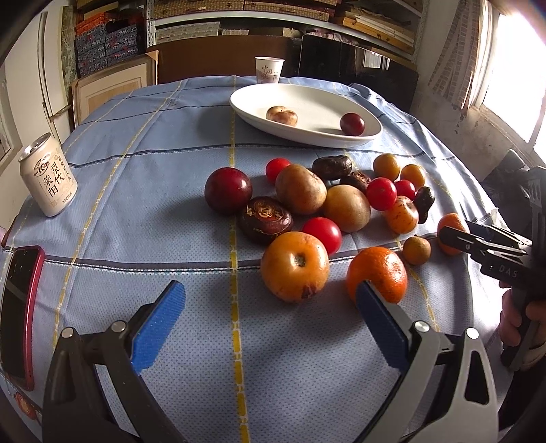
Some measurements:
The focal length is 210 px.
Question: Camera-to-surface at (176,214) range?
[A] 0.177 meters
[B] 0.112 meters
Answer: [A] 0.177 meters

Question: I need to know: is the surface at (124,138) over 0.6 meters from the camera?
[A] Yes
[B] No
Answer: [B] No

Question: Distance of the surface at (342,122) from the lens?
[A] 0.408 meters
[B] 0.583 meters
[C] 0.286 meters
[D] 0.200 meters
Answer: [C] 0.286 meters

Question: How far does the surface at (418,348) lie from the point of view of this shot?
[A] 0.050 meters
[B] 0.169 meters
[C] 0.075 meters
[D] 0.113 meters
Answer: [A] 0.050 meters

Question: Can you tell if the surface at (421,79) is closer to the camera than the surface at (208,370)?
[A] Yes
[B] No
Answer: [B] No

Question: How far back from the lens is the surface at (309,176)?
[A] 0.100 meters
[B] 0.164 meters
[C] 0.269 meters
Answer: [B] 0.164 meters

